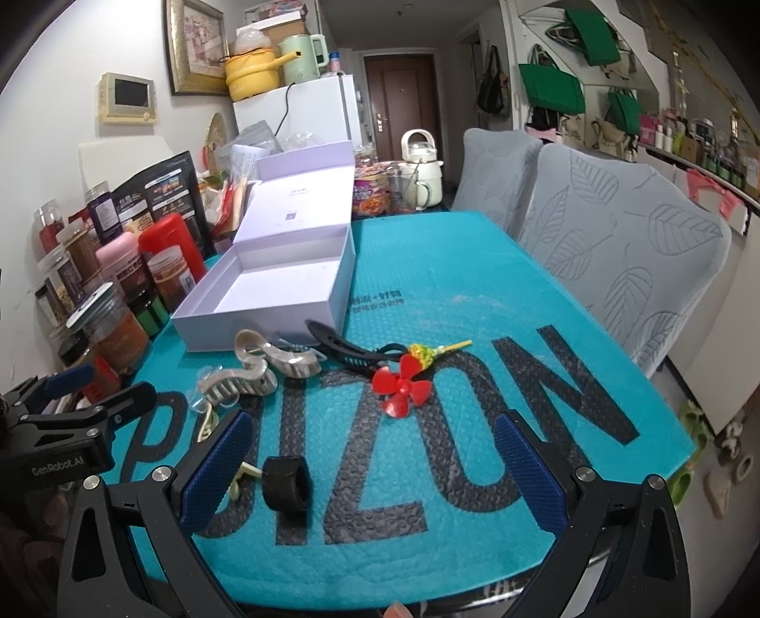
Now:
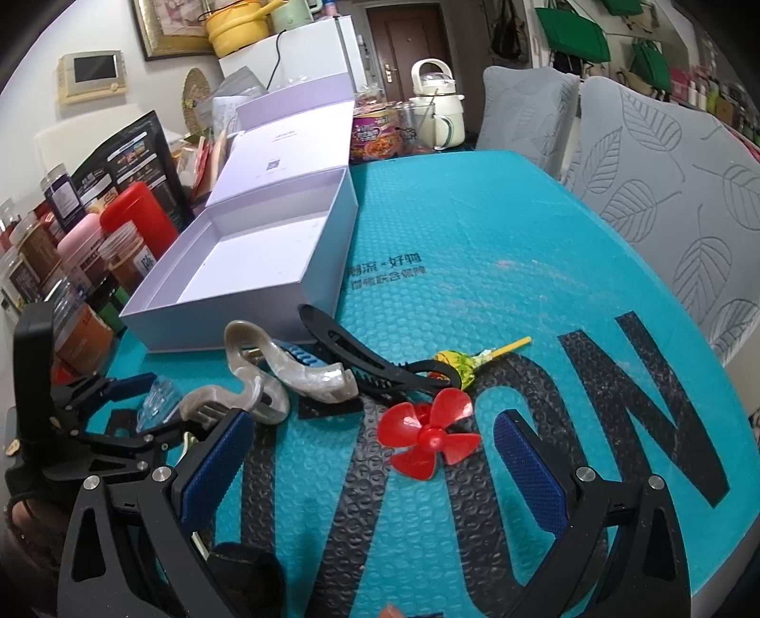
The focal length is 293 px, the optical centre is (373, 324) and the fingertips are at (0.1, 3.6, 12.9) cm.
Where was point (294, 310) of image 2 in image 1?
[303, 324]
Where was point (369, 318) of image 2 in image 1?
[366, 330]
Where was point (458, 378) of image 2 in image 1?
[421, 355]
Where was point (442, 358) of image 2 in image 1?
[411, 349]
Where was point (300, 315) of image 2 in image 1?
[308, 328]
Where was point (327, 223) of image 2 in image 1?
[339, 268]
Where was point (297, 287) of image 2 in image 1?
[315, 308]
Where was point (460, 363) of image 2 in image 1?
[423, 350]
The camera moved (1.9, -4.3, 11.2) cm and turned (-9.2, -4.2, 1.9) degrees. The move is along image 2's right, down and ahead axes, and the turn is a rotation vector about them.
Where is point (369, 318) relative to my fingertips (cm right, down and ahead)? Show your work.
Match in image 1: (366, 330)
Lens distortion: small
Corrected for the turn = (366, 330) rotated by (9.2, 4.2, -1.9) degrees = (387, 283)
Parallax in y = 283 - 318 = -35 px
Pixels from centre = 283 - 324 = -41 px
Depth = (focal length * move down - pixels from centre * move ahead) / parallax = (293 * (-4.3) - (-41) * 11.2) / (-35) = (-1259.9 - (-459.2)) / (-35) = -800.7 / (-35) = 22.9 cm
Right of the camera = (x - centre x) * depth / focal length = (369 - 373) * 22.9 / 293 = -0.3 cm
Down from the camera = (y - centre y) * depth / focal length = (318 - 324) * 22.9 / 293 = -0.5 cm
Offset = (right, down, depth) - fingertips = (-0.3, -0.5, 22.9) - (0.1, 3.6, 12.9) = (-0.4, -4.1, 10.0) cm
Would the fingertips close on that exact spot? no
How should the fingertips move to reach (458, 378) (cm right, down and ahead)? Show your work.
Match in image 1: (421, 355)
Lens distortion: small
Corrected for the turn = (421, 355) rotated by (9.2, 4.2, -1.9) degrees = (443, 306)
Parallax in y = 306 - 378 = -72 px
Pixels from centre = 306 - 324 = -18 px
Depth = (focal length * move down - pixels from centre * move ahead) / parallax = (293 * (-4.3) - (-18) * 11.2) / (-72) = (-1259.9 - (-201.6)) / (-72) = -1058.3 / (-72) = 14.7 cm
Right of the camera ~ 4.4 cm
Down from the camera ~ 2.8 cm
Offset = (right, down, depth) - fingertips = (4.4, 2.8, 14.7) - (0.1, 3.6, 12.9) = (4.3, -0.8, 1.8) cm
Would the fingertips close on that exact spot? no
